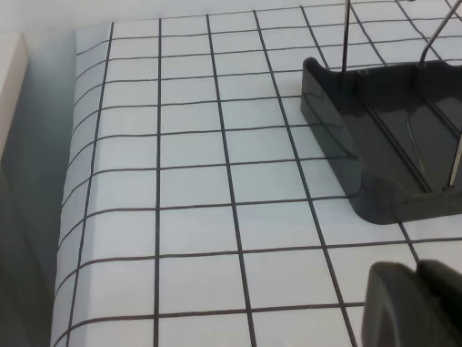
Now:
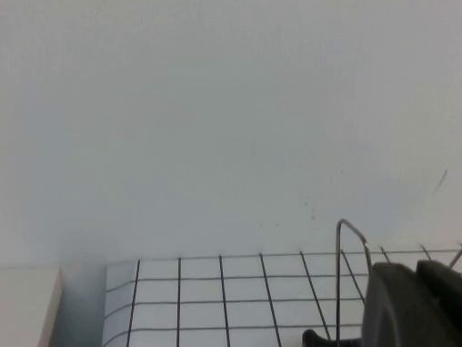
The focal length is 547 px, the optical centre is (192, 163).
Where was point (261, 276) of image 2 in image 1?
[254, 29]
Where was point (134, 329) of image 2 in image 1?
[108, 81]
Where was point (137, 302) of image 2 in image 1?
[112, 58]
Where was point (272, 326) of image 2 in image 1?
[267, 72]
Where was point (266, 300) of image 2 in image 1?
[260, 50]
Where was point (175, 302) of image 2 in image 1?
[155, 57]
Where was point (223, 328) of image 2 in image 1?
[211, 76]
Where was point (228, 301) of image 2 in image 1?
[217, 53]
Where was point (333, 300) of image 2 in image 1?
[337, 46]
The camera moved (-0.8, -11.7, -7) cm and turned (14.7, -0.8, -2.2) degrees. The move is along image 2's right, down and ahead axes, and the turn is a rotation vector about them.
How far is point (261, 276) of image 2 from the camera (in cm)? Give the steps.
Match in image 1: (254, 29)
Lens distortion: small
Without the rotation = (254, 29) rotated by (-14.7, 0.8, 2.2) degrees = (262, 174)
Shift in y = 174 − 276 = -102 px
Pixels from centre = 174 − 163 = 11 px
Depth = (focal length × move down − pixels from centre × move ahead) ÷ shift = (547 × (-11.7) − 11 × (-7)) ÷ (-102) = (-6399.9 − (-77)) ÷ (-102) = -6322.9 ÷ (-102) = 62.0 cm
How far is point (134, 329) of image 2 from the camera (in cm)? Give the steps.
Match in image 1: (108, 81)
Lens distortion: small
Without the rotation = (108, 81) rotated by (-14.7, 0.8, 2.2) degrees = (117, 219)
Shift in y = 219 − 329 = -110 px
Pixels from centre = 219 − 163 = 56 px
Depth = (focal length × move down − pixels from centre × move ahead) ÷ shift = (547 × (-11.7) − 56 × (-7)) ÷ (-110) = (-6399.9 − (-392)) ÷ (-110) = -6007.9 ÷ (-110) = 54.6 cm
